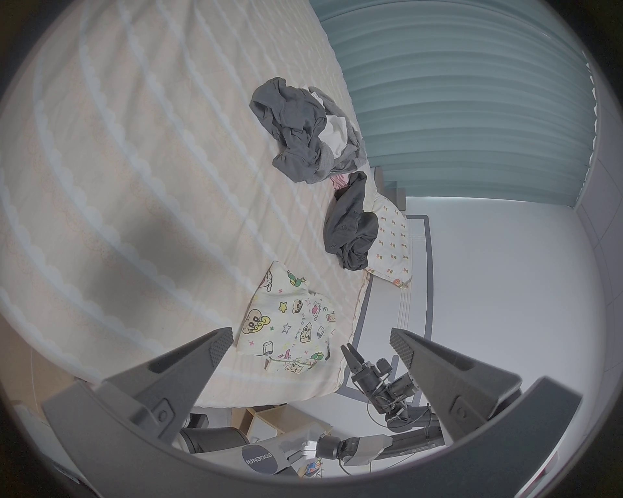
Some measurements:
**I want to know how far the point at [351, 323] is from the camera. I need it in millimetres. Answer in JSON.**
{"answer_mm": 852}

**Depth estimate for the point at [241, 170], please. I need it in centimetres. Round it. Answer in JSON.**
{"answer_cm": 26}

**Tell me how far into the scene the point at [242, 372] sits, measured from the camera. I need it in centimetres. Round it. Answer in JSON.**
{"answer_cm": 27}

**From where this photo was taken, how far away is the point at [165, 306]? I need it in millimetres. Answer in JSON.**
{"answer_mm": 164}

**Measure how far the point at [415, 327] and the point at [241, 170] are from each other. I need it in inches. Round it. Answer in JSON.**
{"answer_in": 45}

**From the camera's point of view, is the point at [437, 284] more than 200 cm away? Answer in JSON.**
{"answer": false}

